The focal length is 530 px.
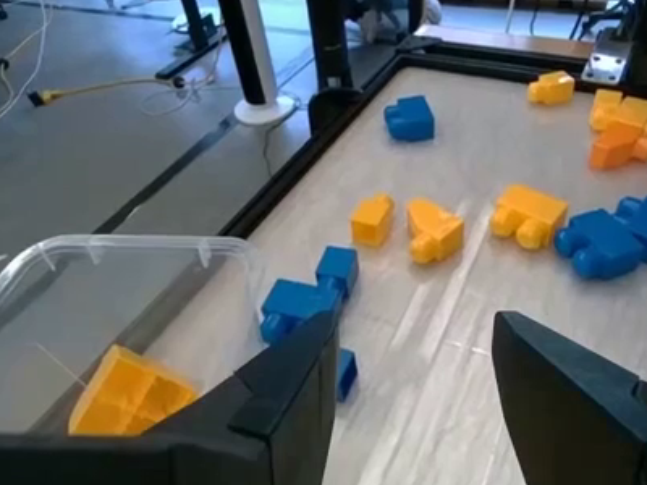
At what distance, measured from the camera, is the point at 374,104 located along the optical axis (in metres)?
0.78

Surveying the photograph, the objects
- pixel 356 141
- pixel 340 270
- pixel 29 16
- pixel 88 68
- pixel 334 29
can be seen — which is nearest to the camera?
pixel 340 270

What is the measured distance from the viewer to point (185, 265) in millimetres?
383

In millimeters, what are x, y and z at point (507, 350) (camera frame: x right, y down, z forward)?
(34, 20, 94)

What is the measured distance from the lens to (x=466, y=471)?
378 mm

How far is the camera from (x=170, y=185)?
222.5 centimetres

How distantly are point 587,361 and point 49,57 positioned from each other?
394.6 centimetres

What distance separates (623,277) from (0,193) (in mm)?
2531

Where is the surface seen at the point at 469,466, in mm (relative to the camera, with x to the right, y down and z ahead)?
(109, 166, 380)

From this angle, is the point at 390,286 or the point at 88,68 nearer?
the point at 390,286

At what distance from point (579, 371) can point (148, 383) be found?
369mm

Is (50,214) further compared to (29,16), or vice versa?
(29,16)

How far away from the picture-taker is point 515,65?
0.79 meters

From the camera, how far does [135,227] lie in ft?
6.70

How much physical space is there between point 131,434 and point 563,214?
437 mm

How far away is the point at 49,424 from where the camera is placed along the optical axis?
439 millimetres

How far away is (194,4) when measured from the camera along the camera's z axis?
3083mm

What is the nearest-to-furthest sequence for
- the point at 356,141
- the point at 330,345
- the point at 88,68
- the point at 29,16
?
the point at 330,345
the point at 356,141
the point at 88,68
the point at 29,16

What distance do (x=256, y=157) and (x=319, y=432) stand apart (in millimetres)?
2258

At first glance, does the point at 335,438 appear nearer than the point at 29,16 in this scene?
Yes

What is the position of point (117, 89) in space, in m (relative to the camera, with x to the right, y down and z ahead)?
(-1.132, -0.842, 2.948)

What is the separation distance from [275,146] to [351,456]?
6.685 ft

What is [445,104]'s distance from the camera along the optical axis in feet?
2.46
